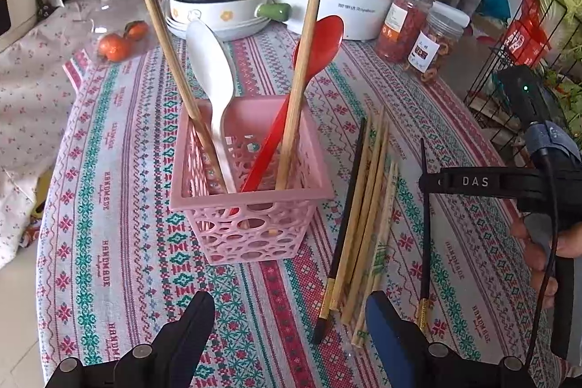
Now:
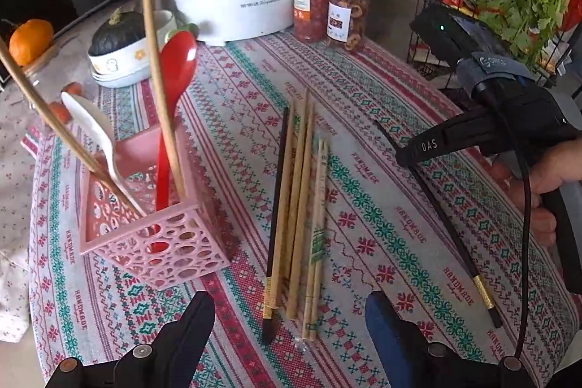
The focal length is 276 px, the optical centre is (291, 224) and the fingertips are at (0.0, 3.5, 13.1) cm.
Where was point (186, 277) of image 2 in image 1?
[246, 258]
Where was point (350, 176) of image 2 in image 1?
[413, 202]
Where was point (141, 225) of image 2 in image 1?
[259, 199]
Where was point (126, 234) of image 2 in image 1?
[235, 203]
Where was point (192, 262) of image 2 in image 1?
[266, 246]
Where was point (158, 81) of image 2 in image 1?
[305, 53]
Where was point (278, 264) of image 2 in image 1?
[344, 268]
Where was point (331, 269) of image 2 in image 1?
[386, 284]
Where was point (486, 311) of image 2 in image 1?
[499, 351]
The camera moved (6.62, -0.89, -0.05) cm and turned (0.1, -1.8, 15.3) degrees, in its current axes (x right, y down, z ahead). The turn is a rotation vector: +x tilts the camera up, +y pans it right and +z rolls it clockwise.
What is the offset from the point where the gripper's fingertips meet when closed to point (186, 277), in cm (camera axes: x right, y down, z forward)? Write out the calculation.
In image 1: (246, 258)
Lens distortion: too large to triangulate
Depth ≈ 20.9 cm
Right of the camera ≈ -8.5 cm
Down from the camera ≈ 4.3 cm
From the fingertips = (right, down, depth) - fingertips = (-8.5, 4.3, 20.9) - (0.0, 3.5, 13.1) = (-8.5, 0.8, 7.8) cm
If I closed now, would that point be between the fingertips? no
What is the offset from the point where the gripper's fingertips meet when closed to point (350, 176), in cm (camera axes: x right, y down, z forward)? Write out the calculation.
In image 1: (413, 202)
Lens distortion: too large to triangulate
Depth ≈ 26.1 cm
Right of the camera ≈ 5.7 cm
Down from the camera ≈ -4.7 cm
From the fingertips = (right, down, depth) - fingertips = (5.7, -4.7, 26.1) - (0.0, 3.5, 13.1) = (5.7, -8.2, 13.0) cm
If I closed now, would that point be between the fingertips? no
